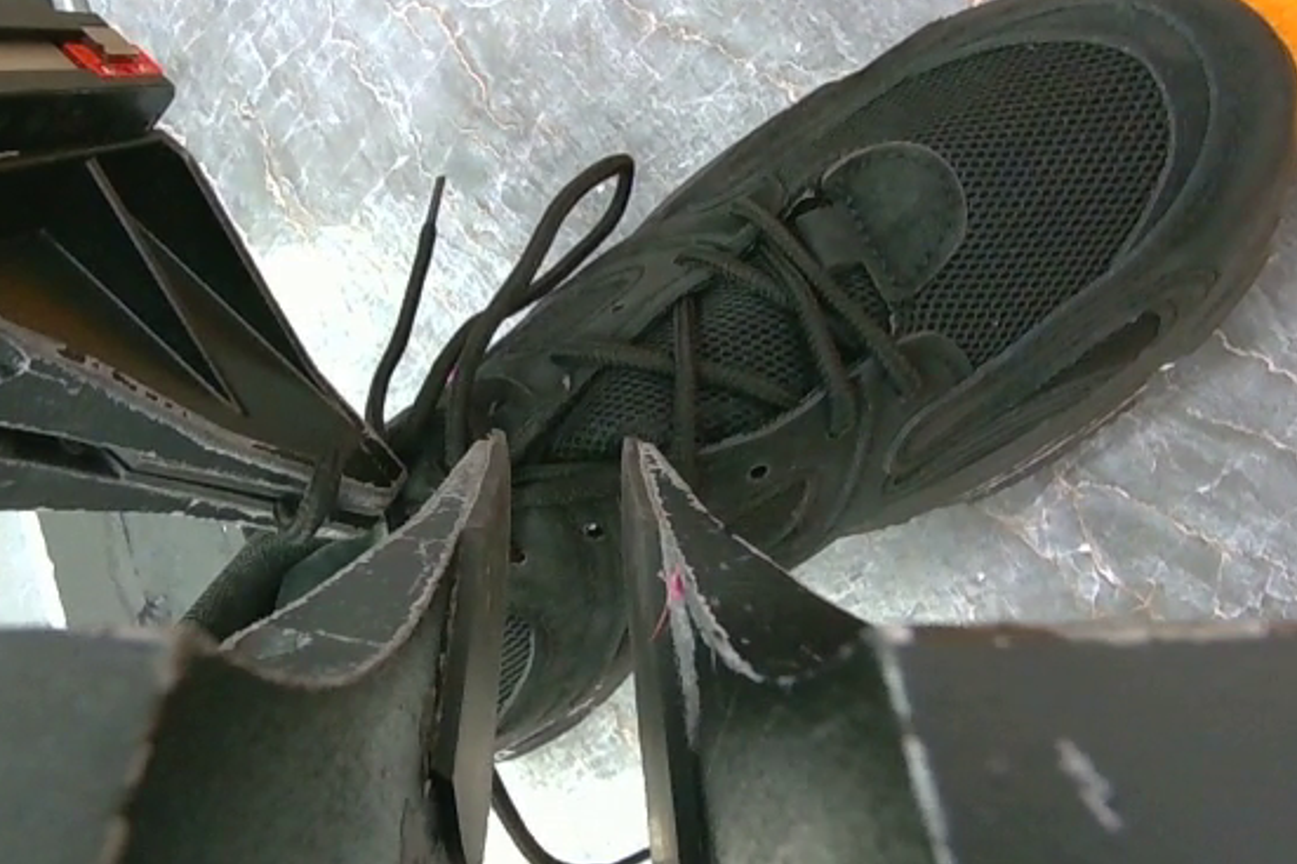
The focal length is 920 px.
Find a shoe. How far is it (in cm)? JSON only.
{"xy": [940, 267], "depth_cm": 16.4}
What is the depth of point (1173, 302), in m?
0.170
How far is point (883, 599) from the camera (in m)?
0.237
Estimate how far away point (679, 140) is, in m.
0.272
